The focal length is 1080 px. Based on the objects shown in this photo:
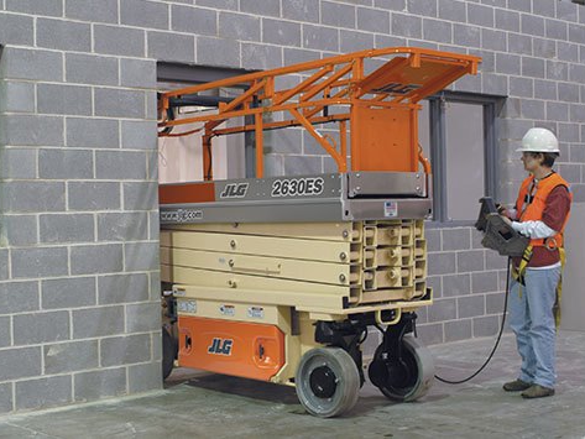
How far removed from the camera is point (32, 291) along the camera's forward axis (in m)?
7.51

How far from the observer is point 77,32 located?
7785 mm

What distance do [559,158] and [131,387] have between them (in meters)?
6.05

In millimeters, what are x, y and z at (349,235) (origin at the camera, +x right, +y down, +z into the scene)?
(365, 103, 6902)

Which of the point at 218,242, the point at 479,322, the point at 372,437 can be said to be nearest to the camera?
the point at 372,437

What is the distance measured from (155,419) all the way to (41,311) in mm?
1165

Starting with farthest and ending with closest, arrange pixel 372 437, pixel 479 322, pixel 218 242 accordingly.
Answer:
pixel 479 322 > pixel 218 242 > pixel 372 437

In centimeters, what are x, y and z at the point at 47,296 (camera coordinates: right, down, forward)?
(-172, 54, 759)

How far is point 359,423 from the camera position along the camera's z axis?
6933mm

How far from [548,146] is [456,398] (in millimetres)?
1934

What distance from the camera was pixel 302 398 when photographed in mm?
7226

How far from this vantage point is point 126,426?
6.96 m

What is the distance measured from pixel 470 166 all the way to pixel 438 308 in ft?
6.05

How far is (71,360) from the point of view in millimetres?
7699

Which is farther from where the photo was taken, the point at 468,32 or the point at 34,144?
the point at 468,32

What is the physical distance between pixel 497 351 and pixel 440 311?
0.73 m

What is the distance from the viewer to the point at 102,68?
793cm

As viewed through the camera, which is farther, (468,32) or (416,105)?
(468,32)

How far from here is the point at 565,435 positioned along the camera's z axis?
253 inches

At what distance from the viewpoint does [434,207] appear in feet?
35.7

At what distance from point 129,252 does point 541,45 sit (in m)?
5.88

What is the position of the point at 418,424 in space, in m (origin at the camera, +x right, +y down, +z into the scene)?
(0.81, 1.31, 6.86)

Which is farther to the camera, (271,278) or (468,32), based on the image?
(468,32)
